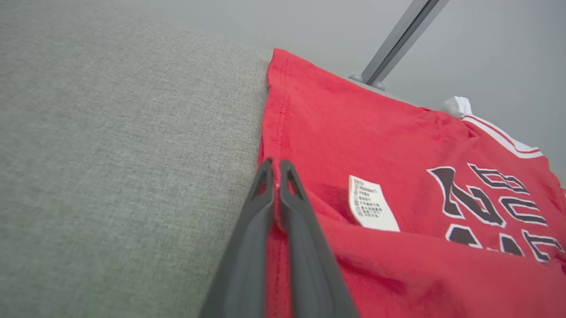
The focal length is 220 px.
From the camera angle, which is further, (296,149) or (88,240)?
(296,149)

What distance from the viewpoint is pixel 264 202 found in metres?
0.078

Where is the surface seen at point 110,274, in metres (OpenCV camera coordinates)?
(-0.070, 0.049, 0.085)

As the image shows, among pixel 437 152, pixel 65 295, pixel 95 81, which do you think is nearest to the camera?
pixel 65 295

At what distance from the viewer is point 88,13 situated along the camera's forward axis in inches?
7.65

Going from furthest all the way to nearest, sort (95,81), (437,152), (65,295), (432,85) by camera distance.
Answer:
(432,85) → (437,152) → (95,81) → (65,295)

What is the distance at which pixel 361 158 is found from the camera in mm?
171

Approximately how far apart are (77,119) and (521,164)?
0.431 meters

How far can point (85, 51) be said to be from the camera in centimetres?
15.7

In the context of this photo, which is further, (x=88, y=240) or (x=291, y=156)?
(x=291, y=156)

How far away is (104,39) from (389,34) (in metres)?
0.524

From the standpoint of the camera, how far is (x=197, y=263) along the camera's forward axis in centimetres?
9.7

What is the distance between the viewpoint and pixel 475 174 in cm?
20.7

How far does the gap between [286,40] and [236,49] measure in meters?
0.329

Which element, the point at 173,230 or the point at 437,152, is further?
the point at 437,152

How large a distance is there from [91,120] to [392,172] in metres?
0.206

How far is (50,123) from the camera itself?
0.375 ft

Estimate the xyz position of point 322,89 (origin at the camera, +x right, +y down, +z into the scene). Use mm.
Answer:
(40, -64, 217)

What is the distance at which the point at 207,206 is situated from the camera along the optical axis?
0.113 meters

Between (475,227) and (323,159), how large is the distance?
127 mm

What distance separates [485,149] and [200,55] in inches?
12.92

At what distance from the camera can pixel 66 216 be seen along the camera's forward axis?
92 mm

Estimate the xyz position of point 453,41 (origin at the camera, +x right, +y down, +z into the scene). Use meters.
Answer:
(0.387, -0.252, 0.475)
